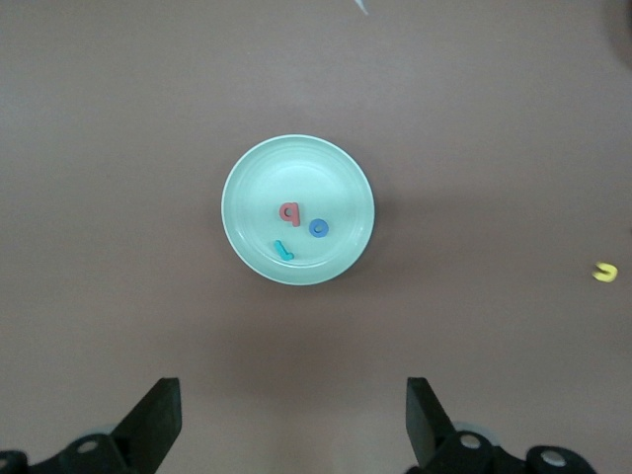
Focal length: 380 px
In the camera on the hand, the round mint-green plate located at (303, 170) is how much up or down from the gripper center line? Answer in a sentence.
Move 0.125 metres up.
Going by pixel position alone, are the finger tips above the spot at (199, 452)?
Yes.
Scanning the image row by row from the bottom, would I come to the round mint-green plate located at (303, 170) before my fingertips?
No.
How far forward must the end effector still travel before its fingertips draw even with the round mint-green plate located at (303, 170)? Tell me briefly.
0.347 metres.
